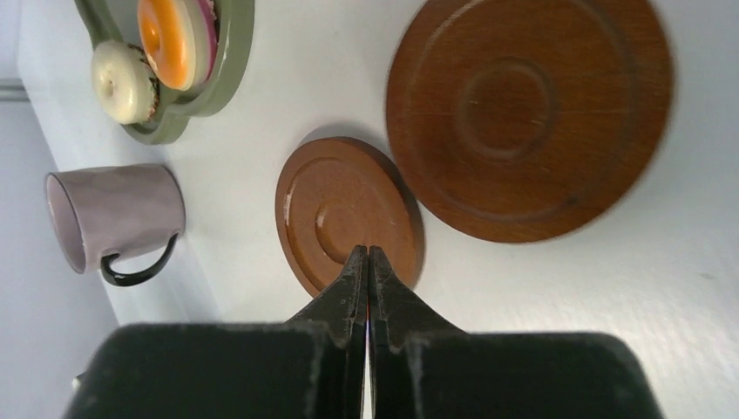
Comparing how far the spot at [558, 222] and the spot at [200, 245] are from the camera, the nearer is the spot at [558, 222].
The depth of the spot at [364, 326] is eight centimetres.
From the spot at [566, 81] to the spot at [198, 401] it is fifteen centimetres.
The camera's distance to the spot at [578, 129] comes out to thirteen centimetres.
In the depth comparison of the spot at [198, 401] and the spot at [649, 376], the closer one is the spot at [198, 401].
Looking through the camera, the spot at [566, 81] is about thirteen centimetres away.
The distance separating the spot at [558, 222] and the spot at [578, 129] is roughly three centimetres.
